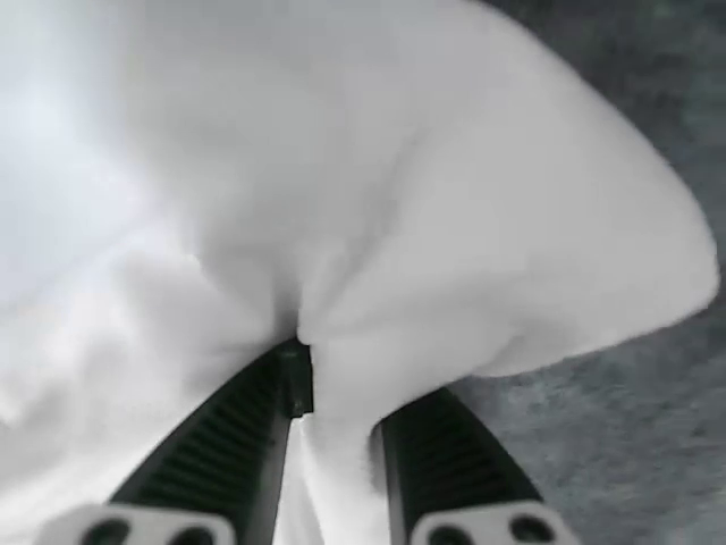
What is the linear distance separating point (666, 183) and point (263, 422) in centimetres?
9.3

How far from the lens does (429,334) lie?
121 mm

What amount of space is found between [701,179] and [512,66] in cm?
4.9

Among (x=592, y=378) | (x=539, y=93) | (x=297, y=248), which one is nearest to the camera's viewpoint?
(x=539, y=93)

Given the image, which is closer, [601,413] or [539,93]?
[539,93]

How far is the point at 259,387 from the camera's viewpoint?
108mm

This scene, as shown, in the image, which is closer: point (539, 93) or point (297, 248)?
point (539, 93)

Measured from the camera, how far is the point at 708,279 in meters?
0.118

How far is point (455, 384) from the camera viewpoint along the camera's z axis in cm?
13.6

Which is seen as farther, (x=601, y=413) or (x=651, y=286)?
(x=601, y=413)

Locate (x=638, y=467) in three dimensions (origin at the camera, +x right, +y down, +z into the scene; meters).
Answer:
(0.091, 0.067, 0.178)

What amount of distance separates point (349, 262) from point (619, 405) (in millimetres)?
99

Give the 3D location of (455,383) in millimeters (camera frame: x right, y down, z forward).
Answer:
(22, 29, 135)

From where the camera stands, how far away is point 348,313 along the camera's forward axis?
0.387 feet

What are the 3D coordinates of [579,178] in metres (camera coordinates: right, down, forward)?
(0.040, -0.019, 0.101)

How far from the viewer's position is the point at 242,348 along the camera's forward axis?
0.126 metres

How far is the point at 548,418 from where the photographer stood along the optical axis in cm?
15.6

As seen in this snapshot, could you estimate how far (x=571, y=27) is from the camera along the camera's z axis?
8.5 centimetres

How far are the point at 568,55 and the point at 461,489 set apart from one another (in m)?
0.076

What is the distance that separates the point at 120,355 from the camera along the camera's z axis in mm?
127

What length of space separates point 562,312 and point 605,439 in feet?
0.231

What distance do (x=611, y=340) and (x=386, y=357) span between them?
0.056 m

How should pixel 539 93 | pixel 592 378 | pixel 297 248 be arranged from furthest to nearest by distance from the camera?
pixel 592 378, pixel 297 248, pixel 539 93
